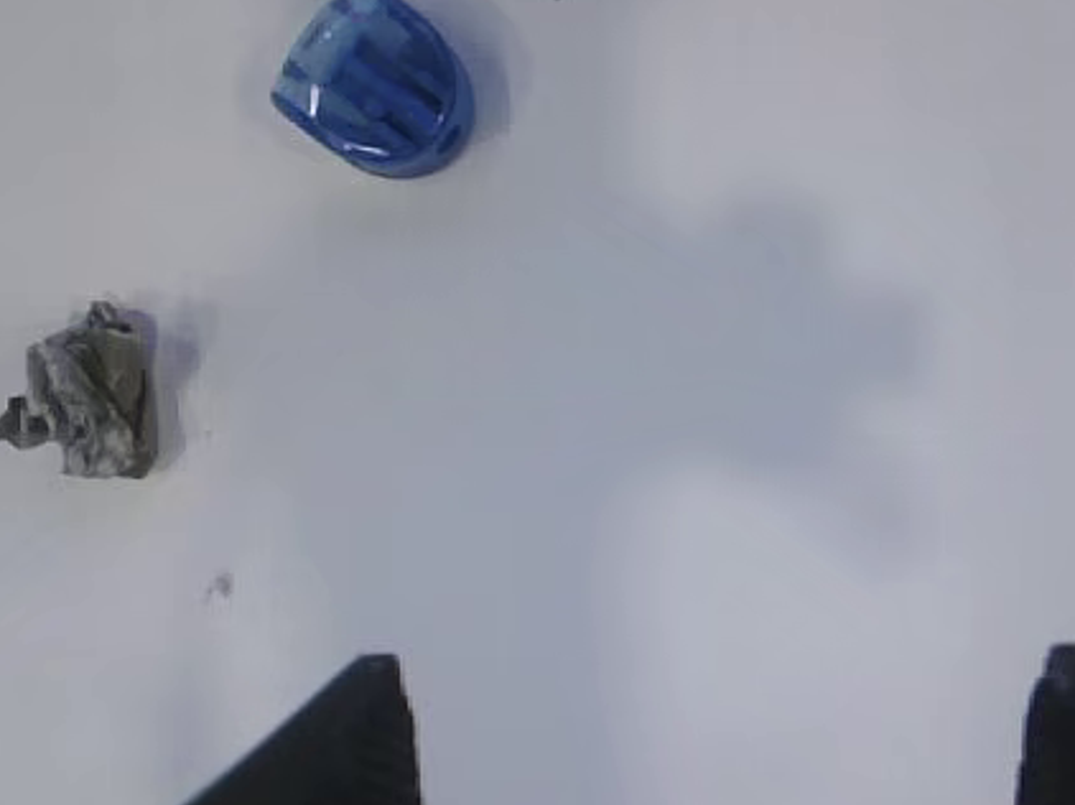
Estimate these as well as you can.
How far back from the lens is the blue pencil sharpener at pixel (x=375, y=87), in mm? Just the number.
278
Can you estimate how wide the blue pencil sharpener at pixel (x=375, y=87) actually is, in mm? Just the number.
41
